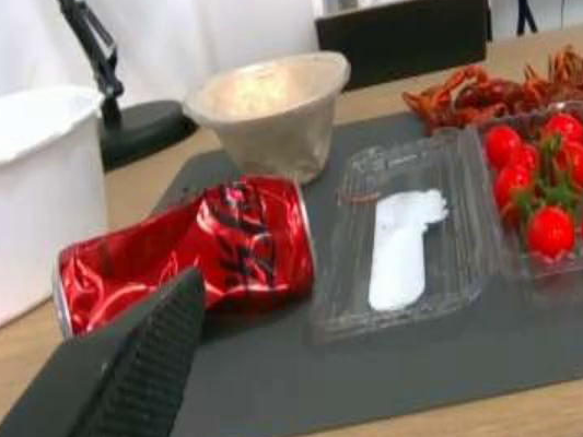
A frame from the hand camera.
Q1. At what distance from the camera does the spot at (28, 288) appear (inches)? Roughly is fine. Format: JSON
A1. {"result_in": 16}

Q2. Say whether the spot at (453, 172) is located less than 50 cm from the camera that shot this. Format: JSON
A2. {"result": true}

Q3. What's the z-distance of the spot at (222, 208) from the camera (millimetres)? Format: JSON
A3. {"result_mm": 322}

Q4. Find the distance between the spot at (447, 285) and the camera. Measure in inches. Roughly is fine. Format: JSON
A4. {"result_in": 12}

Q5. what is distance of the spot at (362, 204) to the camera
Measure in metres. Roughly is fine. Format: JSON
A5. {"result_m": 0.41}

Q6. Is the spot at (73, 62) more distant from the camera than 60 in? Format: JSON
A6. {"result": false}

